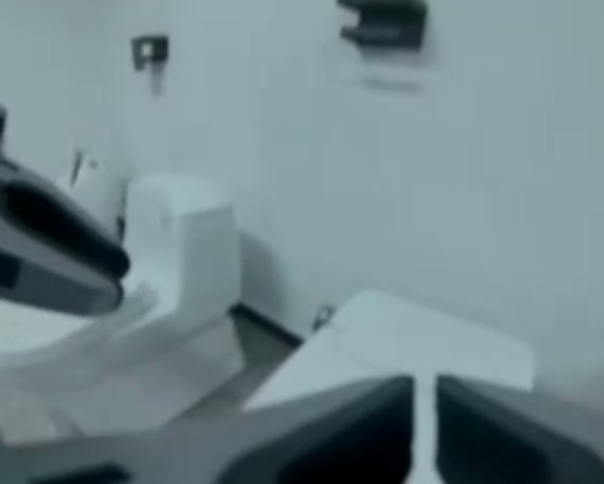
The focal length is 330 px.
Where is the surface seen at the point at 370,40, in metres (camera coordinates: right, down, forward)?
(0.121, -0.428, 0.612)

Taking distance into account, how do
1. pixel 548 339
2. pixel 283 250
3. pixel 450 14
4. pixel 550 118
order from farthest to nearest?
pixel 283 250 > pixel 548 339 > pixel 450 14 > pixel 550 118

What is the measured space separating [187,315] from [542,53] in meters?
1.06

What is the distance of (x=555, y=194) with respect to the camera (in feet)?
1.59

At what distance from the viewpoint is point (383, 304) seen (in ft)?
2.27

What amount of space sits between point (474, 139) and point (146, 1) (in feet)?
5.45

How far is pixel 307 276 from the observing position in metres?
1.08

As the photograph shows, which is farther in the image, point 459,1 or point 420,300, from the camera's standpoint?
point 420,300

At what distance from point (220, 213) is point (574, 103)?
0.89 m

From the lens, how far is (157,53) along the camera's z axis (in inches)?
51.65

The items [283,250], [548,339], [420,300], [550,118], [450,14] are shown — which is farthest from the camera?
[283,250]

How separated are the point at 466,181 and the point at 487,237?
0.13m

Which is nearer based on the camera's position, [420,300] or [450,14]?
[450,14]

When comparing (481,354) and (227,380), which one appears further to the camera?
(227,380)

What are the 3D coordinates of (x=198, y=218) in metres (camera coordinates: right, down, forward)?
(-0.274, -0.060, 0.900)

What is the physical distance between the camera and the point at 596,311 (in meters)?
0.48

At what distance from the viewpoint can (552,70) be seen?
41.6 centimetres

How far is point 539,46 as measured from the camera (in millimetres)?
418

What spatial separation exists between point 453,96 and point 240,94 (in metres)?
0.71

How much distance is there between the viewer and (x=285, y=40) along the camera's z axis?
0.84 metres

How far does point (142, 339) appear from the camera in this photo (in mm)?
879

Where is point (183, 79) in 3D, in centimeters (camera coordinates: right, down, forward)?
(-50.1, -62.5, 126.1)

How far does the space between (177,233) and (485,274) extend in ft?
2.54
